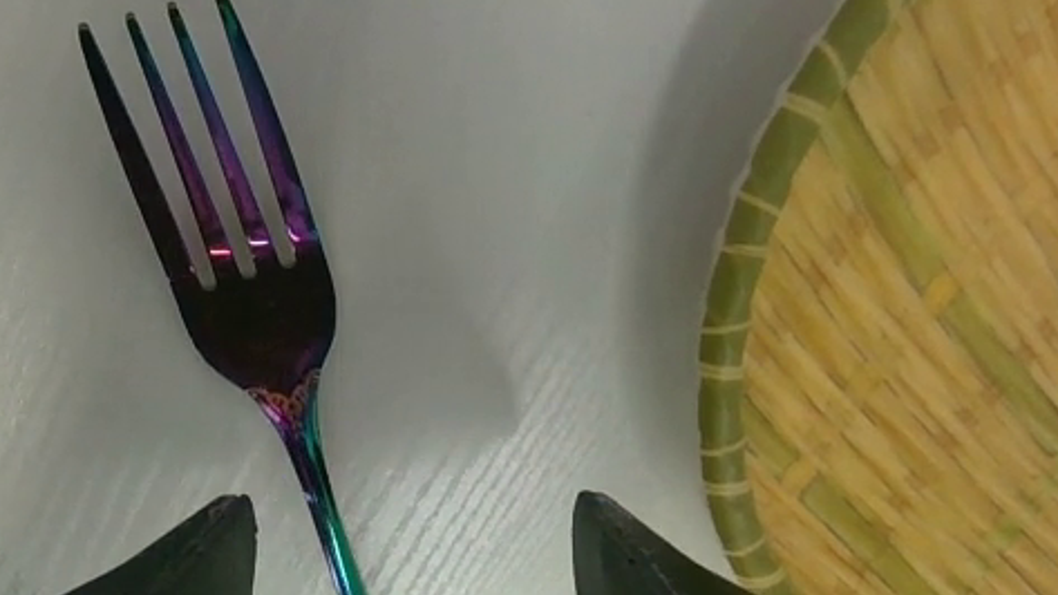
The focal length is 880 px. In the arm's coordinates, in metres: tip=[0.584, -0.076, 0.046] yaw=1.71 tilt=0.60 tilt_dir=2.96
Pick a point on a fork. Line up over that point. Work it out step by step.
Fork: at (267, 289)
Where the gripper would land: (391, 476)
Error right in the image ≈ -0.021 m
Error up in the image ≈ 0.037 m
Image right, in the arm's axes = (cos(yaw), sin(yaw)) = (cos(1.71), sin(1.71)) = (-0.139, 0.990)
Image up, in the arm's axes = (-sin(yaw), cos(yaw)) = (-0.990, -0.139)
Move = error right * image right + error up * image up = -0.021 * (-0.139, 0.990) + 0.037 * (-0.990, -0.139) = (-0.034, -0.026) m
Goal = tip + move = (0.584, -0.076) + (-0.034, -0.026) = (0.550, -0.102) m
Distance to move = sqrt((-0.034)^2 + (-0.026)^2) = 0.043 m
Lined up to begin with (within 0.02 m)? 0.043 >= 0.02, so no
